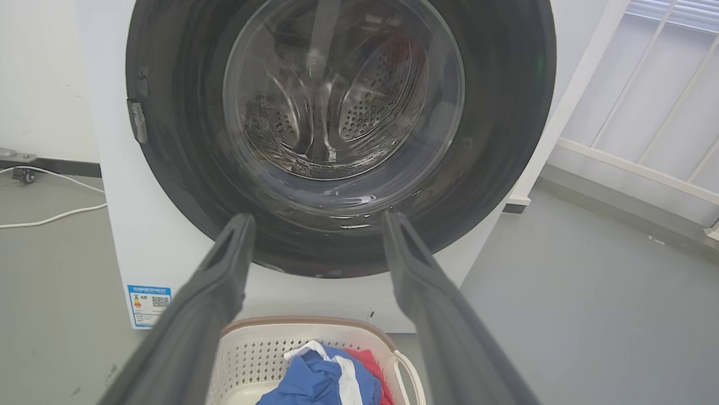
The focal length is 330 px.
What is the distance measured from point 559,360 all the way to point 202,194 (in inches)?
33.88

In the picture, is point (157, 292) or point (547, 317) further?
point (547, 317)

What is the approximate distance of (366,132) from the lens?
1.616ft

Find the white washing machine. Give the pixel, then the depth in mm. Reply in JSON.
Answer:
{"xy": [170, 248], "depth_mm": 475}

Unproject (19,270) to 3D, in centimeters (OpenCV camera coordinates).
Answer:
(-75.1, 15.3, 63.0)

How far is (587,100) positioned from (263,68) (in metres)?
1.75

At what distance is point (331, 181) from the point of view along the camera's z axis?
51.5 cm

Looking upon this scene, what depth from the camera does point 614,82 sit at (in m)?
1.51

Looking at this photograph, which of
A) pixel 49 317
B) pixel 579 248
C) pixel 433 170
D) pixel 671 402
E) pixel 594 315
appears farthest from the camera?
pixel 579 248

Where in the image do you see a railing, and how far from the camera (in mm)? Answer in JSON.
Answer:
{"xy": [660, 177], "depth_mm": 1551}

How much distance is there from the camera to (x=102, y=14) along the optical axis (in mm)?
307

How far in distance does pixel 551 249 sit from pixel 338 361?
3.405ft

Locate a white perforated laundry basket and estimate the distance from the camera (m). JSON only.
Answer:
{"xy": [229, 367], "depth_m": 0.508}

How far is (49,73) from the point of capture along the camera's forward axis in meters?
0.79

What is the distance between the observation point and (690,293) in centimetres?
115.7

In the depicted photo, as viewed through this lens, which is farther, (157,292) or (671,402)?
(671,402)

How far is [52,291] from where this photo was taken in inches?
24.09

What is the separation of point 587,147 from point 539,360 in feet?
4.38

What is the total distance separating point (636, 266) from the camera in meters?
1.24

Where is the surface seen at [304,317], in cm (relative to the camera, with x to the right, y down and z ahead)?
(-9.2, 19.1, 53.0)
